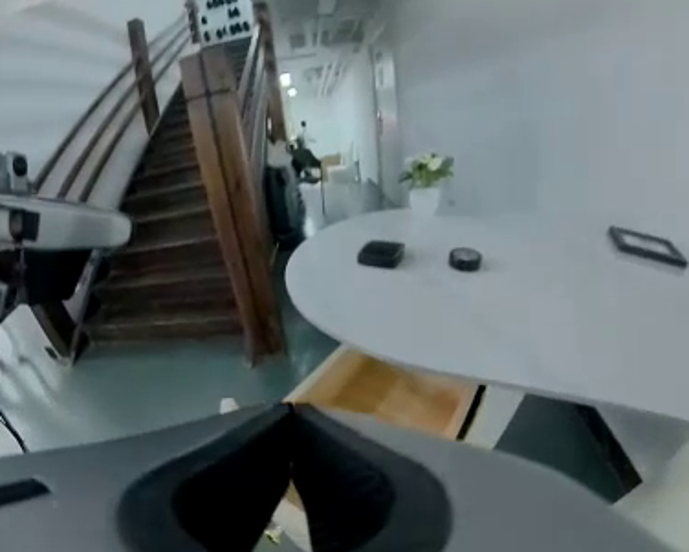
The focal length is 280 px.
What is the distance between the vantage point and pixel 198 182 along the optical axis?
1.795 metres

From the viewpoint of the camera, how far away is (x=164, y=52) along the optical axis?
7.653 ft

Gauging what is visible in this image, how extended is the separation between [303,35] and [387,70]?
1.489 m

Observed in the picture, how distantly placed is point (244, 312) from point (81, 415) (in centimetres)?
95.6

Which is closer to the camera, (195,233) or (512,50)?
(512,50)

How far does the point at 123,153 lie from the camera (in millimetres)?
1828

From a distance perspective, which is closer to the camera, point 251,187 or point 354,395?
point 354,395

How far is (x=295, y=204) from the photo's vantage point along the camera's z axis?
7.961ft

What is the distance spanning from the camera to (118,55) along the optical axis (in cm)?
166.0

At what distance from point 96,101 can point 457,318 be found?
9.165ft

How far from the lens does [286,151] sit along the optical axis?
7.557 feet

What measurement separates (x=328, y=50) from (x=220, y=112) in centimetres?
390.7

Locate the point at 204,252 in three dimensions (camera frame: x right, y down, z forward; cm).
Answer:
(-83.5, -14.1, 150.8)

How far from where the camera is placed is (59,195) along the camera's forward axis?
3.882ft

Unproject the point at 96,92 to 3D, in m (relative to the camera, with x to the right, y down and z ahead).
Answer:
(-1.998, -1.538, 1.451)

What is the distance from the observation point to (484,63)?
3.866 ft

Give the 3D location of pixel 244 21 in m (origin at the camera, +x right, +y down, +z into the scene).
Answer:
(-1.740, -4.939, 3.895)

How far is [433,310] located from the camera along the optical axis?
1.108 feet

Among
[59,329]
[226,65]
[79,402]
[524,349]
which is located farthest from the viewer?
[59,329]

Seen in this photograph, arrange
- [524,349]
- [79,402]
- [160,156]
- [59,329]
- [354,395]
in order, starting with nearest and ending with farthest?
1. [524,349]
2. [354,395]
3. [79,402]
4. [59,329]
5. [160,156]

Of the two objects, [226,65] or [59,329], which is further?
[59,329]

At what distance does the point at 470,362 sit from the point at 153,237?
1.928 meters

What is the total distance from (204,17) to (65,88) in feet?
14.559
